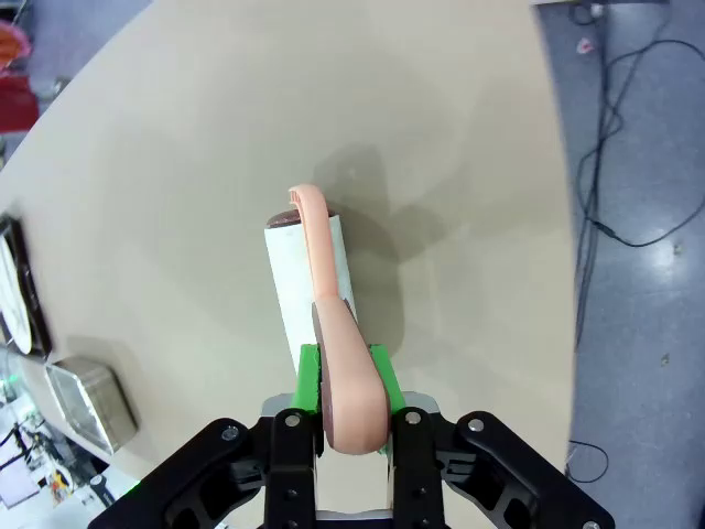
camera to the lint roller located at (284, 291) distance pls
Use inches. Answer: 8.6 inches
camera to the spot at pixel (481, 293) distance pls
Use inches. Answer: 8.8 inches
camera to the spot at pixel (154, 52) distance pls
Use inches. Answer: 11.3 inches
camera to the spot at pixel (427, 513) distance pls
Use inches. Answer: 3.0 inches
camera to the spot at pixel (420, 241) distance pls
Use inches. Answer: 9.1 inches
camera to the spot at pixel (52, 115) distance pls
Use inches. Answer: 15.7 inches
